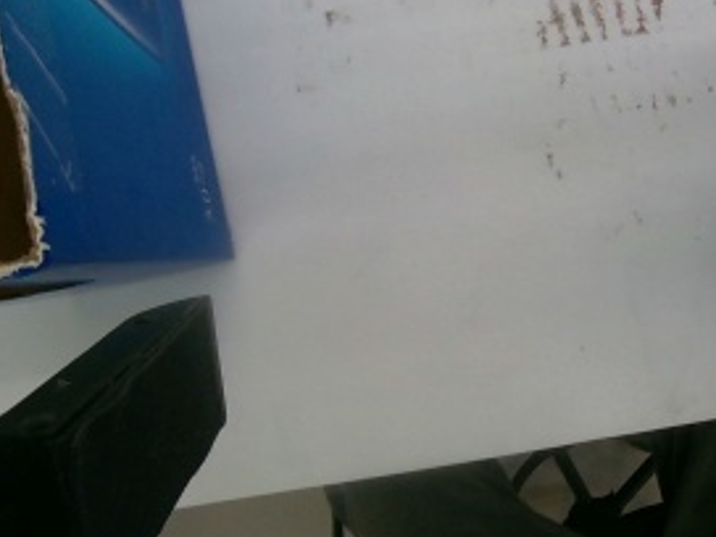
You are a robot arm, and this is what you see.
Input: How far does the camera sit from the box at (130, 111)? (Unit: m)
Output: Close to 0.232m.
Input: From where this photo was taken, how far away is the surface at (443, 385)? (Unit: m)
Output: It's 0.320m away.
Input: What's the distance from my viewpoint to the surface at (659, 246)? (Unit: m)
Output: Around 0.306m.
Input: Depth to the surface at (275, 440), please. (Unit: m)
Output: Somewhere near 0.330m.
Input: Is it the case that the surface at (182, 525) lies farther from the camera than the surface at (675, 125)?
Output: yes
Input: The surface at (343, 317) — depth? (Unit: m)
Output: Somewhere near 0.323m.
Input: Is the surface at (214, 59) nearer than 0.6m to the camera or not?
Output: yes
